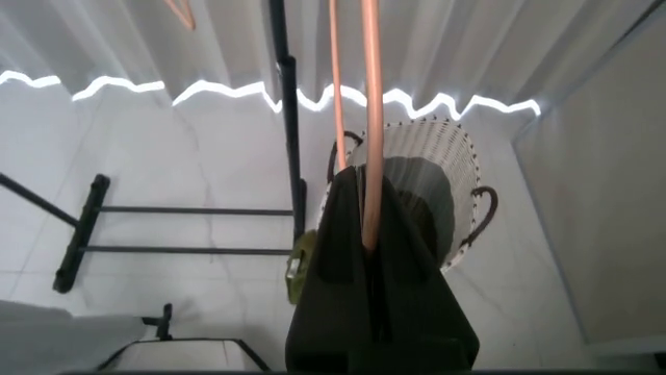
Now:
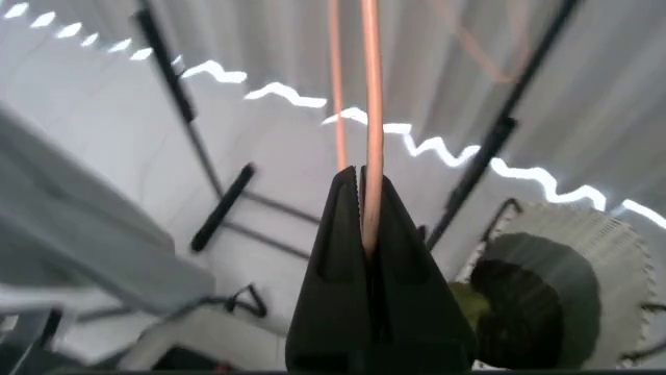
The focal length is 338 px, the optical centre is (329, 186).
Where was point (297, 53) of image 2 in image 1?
[107, 36]
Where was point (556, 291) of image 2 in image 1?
[425, 199]
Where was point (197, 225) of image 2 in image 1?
[56, 264]
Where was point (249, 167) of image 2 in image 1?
[101, 178]
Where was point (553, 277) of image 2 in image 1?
[419, 188]
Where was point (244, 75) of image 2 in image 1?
[56, 78]
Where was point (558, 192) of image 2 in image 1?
[415, 107]
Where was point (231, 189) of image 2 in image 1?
[85, 211]
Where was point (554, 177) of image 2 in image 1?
[408, 94]
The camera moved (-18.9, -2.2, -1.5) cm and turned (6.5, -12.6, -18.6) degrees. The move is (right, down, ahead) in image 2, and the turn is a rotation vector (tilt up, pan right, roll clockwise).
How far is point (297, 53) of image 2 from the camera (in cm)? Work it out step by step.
Same point in image 1: (107, 36)
Lens distortion: small
Corrected for the turn = (107, 36) rotated by (-6.5, 12.6, 18.6) degrees = (251, 48)
Shift in x = 251 - 297 = -46 px
Pixels from centre = 251 - 329 = -78 px
Depth = (focal length × move right - pixels from centre × move ahead) / shift = (338 × (-18.9) - (-78) × (-1.5)) / (-46) = (-6388.2 - 117) / (-46) = -6505.2 / (-46) = 141.4 cm
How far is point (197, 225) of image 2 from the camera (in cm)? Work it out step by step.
Same point in image 1: (56, 264)
Lens distortion: small
Corrected for the turn = (56, 264) rotated by (-6.5, 12.6, 18.6) degrees = (143, 221)
Shift in x = 143 - 197 = -54 px
Pixels from centre = 143 - 329 = -186 px
Depth = (focal length × move right - pixels from centre × move ahead) / shift = (338 × (-18.9) - (-186) × (-1.5)) / (-54) = (-6388.2 - 279) / (-54) = -6667.2 / (-54) = 123.5 cm
